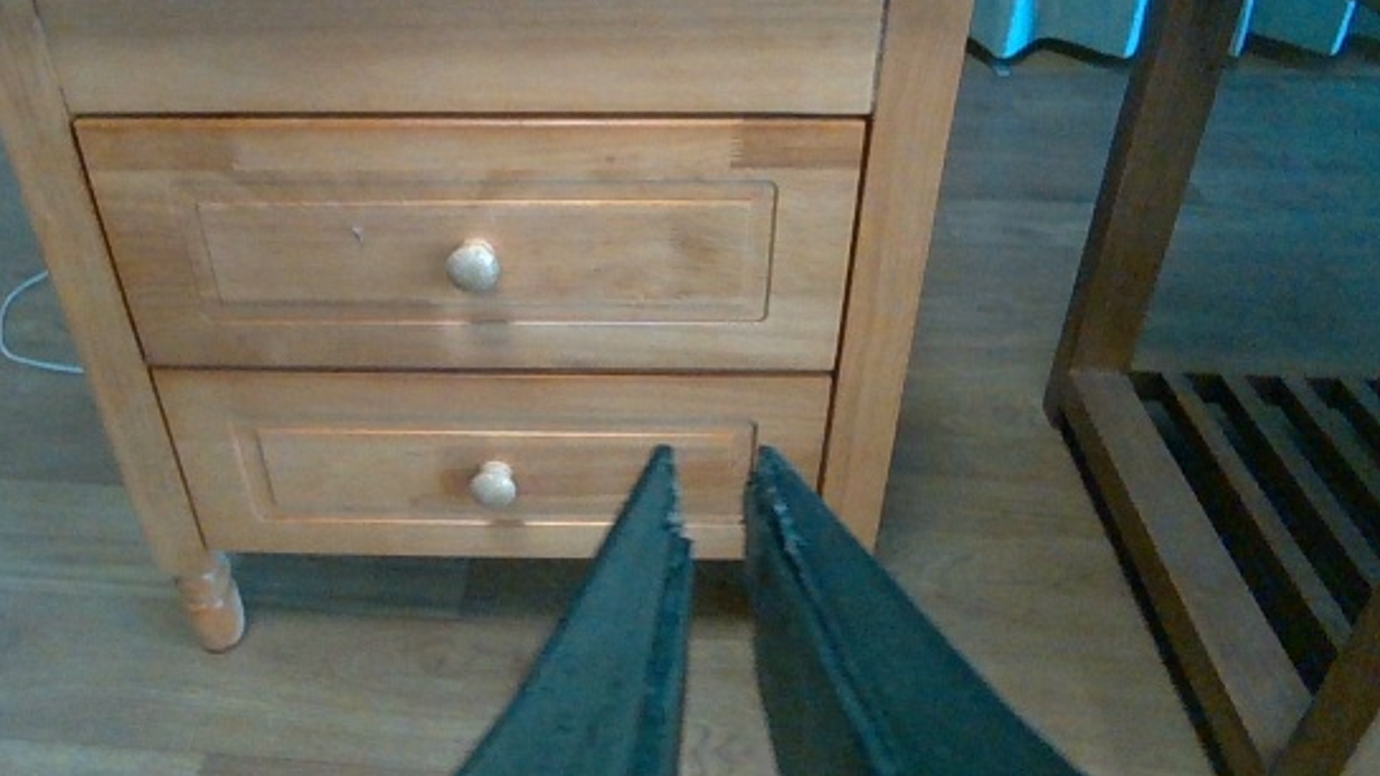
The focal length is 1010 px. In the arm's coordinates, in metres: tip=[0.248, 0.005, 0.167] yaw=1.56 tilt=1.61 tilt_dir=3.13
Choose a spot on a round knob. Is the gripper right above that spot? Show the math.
Round knob: at (473, 267)
Where the gripper would land: below the image
Error right in the image ≈ -0.079 m
Error up in the image ≈ 0.346 m
Image right, in the arm's axes = (cos(yaw), sin(yaw)) = (cos(1.56), sin(1.56)) = (0.011, 1.000)
Image up, in the arm's axes = (-sin(yaw), cos(yaw)) = (-1.000, 0.011)
Move = error right * image right + error up * image up = -0.079 * (0.011, 1.000) + 0.346 * (-1.000, 0.011) = (-0.347, -0.075) m
Target = tip + move = (0.248, 0.005) + (-0.347, -0.075) = (-0.099, -0.070) m
Distance to move = sqrt((-0.347)^2 + (-0.075)^2) = 0.355 m
Lined up (within 0.02 m)? 0.355 >= 0.02, so no
